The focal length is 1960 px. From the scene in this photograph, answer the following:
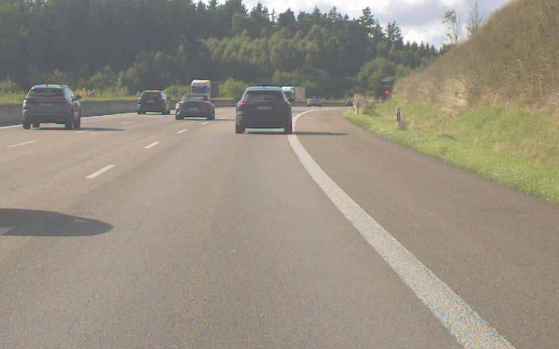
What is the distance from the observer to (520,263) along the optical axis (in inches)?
674

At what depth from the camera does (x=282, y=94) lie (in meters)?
65.9

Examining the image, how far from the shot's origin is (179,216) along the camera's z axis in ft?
75.8

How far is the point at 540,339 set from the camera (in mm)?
12169

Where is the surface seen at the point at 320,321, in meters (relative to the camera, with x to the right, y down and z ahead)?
(0.27, 0.96, 12.97)

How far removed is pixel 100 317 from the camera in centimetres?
1319

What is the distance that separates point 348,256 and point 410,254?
24.0 inches

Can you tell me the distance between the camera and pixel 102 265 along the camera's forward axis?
1692 cm

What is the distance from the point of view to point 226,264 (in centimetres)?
1701

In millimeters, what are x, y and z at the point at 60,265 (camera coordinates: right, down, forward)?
(-1870, 775, 16775)

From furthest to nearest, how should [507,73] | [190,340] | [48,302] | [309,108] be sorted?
1. [507,73]
2. [309,108]
3. [48,302]
4. [190,340]

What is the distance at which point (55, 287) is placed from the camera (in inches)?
588

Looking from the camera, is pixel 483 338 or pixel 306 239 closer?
pixel 483 338

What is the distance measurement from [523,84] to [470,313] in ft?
169

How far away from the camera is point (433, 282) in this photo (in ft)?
50.9

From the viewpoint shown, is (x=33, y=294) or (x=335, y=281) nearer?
(x=33, y=294)

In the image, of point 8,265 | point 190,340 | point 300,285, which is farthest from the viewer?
point 8,265

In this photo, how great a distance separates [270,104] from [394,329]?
53.0 metres

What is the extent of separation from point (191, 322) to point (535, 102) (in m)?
48.3

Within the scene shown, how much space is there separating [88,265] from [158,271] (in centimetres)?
86

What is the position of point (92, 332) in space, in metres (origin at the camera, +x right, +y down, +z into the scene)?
(-1.17, 0.98, 12.29)

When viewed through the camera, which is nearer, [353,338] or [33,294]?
[353,338]

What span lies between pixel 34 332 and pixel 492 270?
552 centimetres
